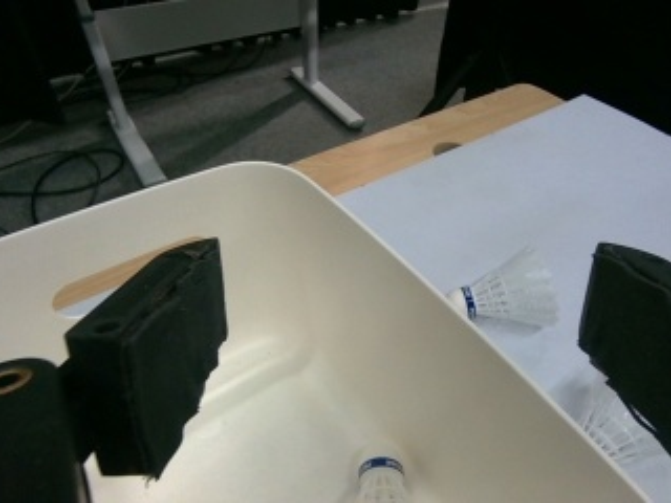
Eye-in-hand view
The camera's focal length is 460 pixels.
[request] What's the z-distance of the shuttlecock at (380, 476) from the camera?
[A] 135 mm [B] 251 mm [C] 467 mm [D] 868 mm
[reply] B
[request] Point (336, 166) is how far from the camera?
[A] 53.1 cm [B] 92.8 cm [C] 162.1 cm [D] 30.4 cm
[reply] A
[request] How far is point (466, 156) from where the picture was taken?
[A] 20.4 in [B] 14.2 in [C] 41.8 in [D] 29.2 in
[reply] A
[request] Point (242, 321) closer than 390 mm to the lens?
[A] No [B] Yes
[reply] B
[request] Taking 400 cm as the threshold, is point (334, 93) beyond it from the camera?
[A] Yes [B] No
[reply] B
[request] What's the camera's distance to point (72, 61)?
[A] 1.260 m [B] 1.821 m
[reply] B
